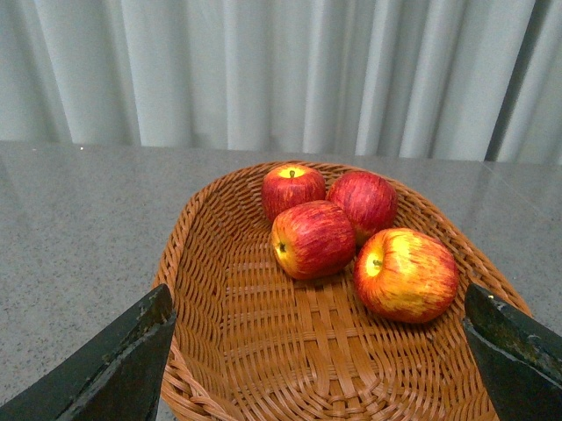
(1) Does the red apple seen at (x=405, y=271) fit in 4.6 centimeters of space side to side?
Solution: No
